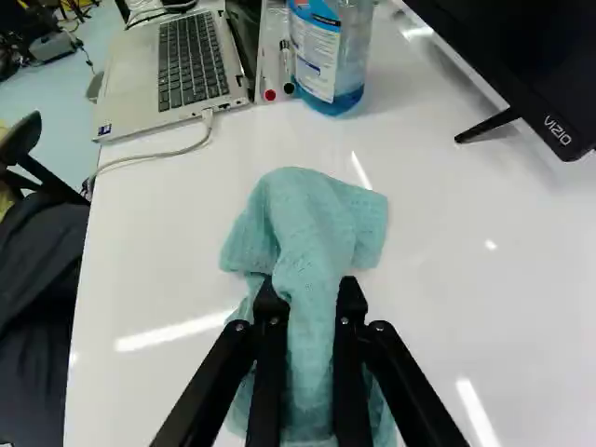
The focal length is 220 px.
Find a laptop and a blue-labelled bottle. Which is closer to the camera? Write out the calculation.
Laptop: pixel (187, 64), depth ≈ 35.1 cm
Blue-labelled bottle: pixel (330, 30), depth ≈ 21.5 cm
Compare the depths: 21.5 < 35.1
Answer: blue-labelled bottle
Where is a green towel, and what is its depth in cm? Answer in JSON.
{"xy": [309, 227], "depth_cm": 12.8}
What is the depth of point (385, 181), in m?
0.250
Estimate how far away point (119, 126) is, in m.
0.302
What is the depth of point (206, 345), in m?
0.189
